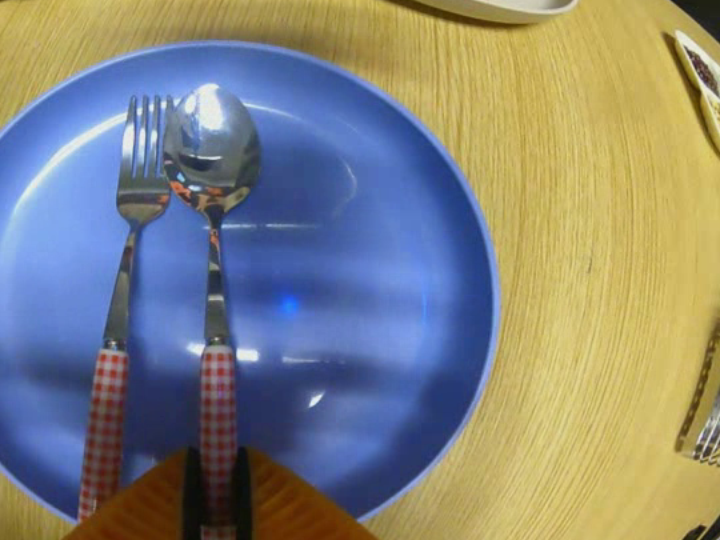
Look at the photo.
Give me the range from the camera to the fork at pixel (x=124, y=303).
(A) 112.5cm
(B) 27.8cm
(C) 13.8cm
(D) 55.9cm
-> (C) 13.8cm
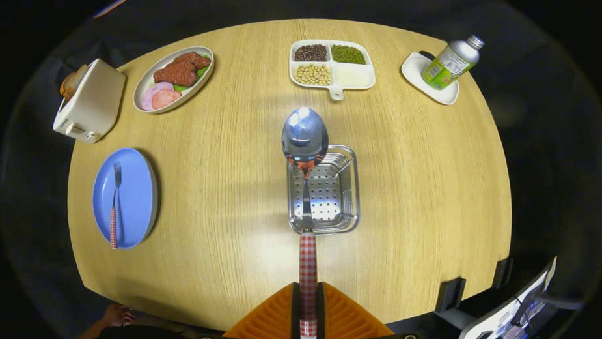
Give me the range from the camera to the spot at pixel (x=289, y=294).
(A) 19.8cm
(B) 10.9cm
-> (B) 10.9cm
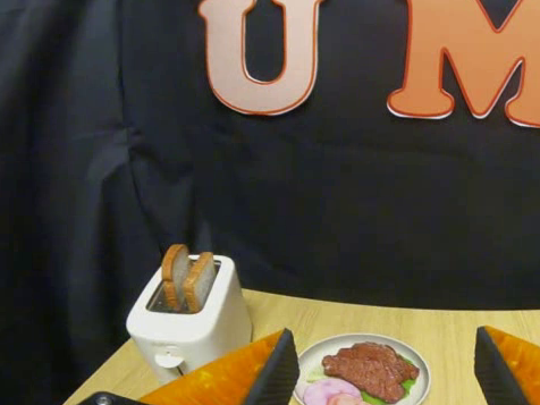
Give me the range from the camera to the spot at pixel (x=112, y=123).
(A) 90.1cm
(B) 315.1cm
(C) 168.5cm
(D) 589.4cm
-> (A) 90.1cm
